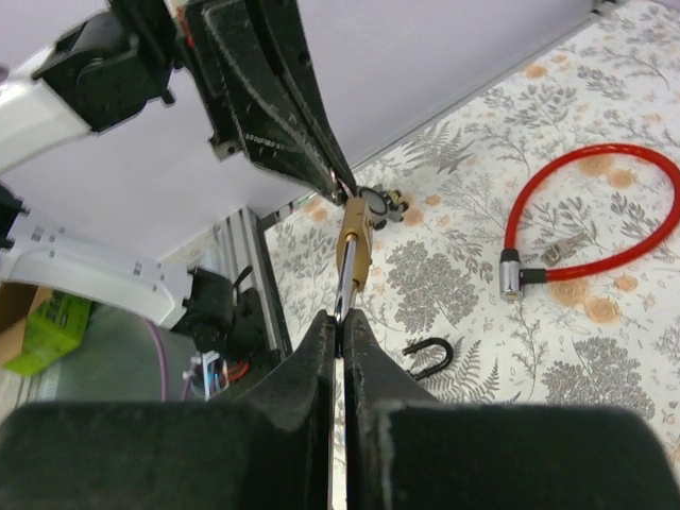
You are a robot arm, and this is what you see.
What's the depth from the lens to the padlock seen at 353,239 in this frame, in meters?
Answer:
I'd estimate 0.169 meters.
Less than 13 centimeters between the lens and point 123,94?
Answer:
no
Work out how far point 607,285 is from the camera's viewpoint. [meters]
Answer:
About 0.481 meters from the camera.
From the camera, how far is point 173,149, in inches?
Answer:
30.5 inches, roughly.
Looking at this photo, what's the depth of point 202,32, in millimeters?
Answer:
Roughly 245 millimeters from the viewpoint.
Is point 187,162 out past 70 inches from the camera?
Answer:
no
